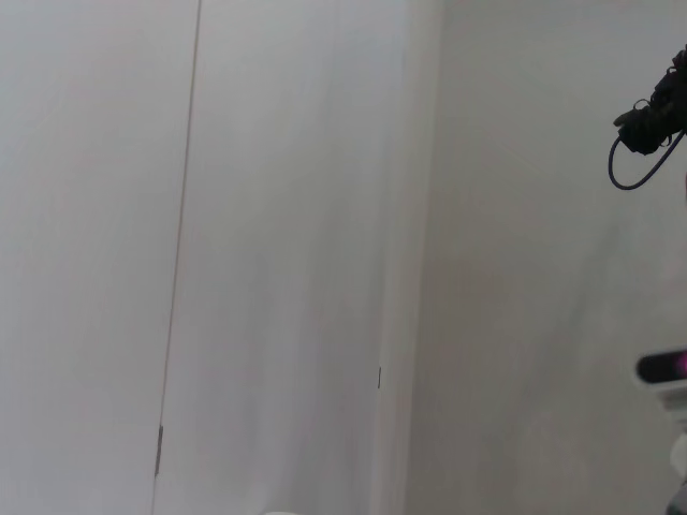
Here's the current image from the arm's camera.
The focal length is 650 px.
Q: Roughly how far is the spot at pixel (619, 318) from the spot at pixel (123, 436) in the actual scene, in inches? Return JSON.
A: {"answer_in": 51.0}
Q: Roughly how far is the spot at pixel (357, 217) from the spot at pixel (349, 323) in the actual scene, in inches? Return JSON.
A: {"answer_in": 6.9}
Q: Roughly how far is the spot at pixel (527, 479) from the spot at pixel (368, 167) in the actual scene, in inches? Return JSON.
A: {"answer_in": 34.6}
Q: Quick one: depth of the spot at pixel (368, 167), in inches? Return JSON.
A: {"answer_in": 43.9}
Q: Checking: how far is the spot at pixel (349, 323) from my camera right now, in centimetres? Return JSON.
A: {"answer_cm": 105.6}
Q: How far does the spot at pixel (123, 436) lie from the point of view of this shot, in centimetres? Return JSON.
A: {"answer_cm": 52.3}
